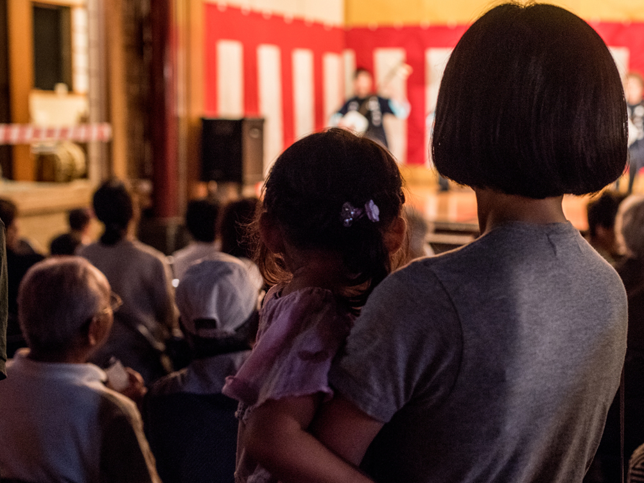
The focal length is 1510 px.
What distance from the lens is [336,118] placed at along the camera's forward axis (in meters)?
18.5

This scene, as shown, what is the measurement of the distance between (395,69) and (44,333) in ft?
56.5

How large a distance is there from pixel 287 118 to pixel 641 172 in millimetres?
4285

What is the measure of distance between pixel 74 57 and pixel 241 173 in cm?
175

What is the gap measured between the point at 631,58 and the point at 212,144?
21.7 feet

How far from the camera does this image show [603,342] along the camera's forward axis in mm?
1683

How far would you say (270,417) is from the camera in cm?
157

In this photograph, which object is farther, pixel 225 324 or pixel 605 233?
pixel 605 233

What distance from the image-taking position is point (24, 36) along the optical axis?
12.6 meters

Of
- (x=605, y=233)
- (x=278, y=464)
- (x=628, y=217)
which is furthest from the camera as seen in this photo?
(x=605, y=233)

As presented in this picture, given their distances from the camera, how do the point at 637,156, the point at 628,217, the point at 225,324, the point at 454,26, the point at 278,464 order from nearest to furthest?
the point at 278,464 < the point at 225,324 < the point at 628,217 < the point at 637,156 < the point at 454,26

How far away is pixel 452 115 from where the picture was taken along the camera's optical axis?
5.28 feet

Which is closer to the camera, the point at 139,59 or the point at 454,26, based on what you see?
the point at 139,59

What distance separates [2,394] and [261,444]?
4.91 feet

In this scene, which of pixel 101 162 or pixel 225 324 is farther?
pixel 101 162

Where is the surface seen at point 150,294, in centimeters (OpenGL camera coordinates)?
(-63, -20, -556)

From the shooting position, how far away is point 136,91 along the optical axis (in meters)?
13.0

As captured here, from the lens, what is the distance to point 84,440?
9.52 ft

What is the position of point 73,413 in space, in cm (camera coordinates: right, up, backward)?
(-48, -33, -289)

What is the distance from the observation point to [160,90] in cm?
1285

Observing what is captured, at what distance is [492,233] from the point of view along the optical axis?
1594 millimetres

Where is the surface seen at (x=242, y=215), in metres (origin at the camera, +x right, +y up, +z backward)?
(-0.26, 0.08, -4.90)

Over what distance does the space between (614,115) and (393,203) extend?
1.03 feet
